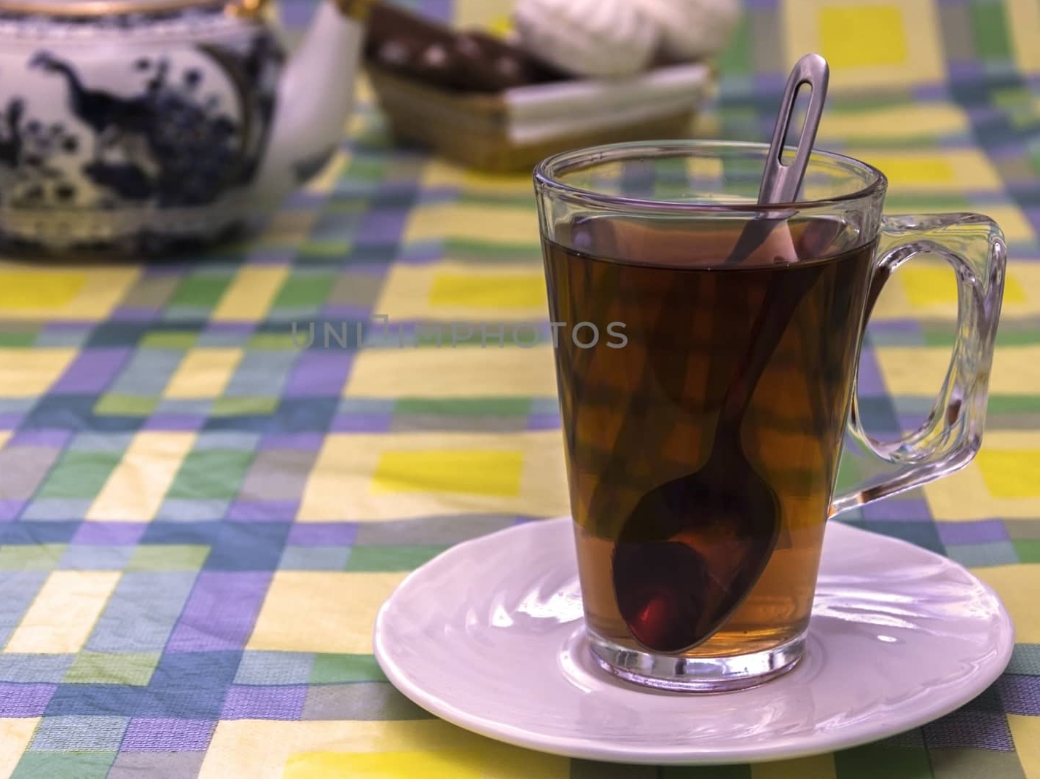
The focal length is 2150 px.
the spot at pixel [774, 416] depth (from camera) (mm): 465
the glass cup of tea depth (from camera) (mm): 460
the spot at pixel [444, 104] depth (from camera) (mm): 1039
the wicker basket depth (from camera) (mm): 1003
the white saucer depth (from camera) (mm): 461
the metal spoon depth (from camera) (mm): 467
